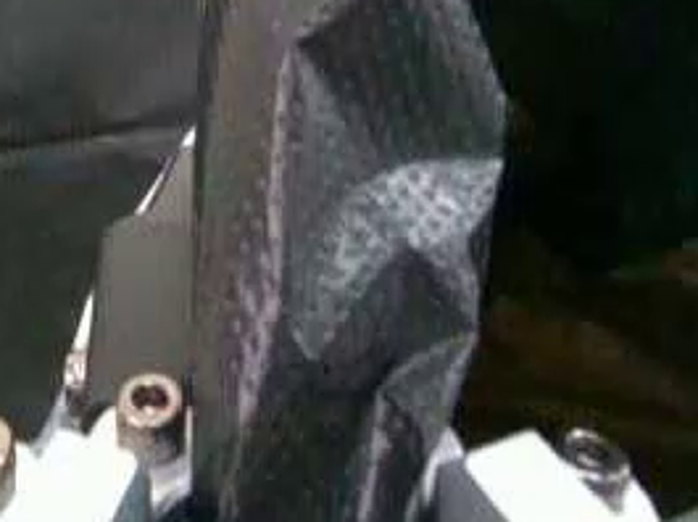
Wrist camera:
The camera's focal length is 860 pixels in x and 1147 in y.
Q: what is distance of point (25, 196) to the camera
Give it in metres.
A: 0.398 metres.
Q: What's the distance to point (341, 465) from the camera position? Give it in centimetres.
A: 8.4 centimetres.
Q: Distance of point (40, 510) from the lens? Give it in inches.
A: 3.0 inches.
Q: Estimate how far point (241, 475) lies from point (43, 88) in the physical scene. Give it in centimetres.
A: 35.2 centimetres.
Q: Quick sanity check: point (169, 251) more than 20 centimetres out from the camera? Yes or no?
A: No.
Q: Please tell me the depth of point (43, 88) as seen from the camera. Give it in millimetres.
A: 398 millimetres.
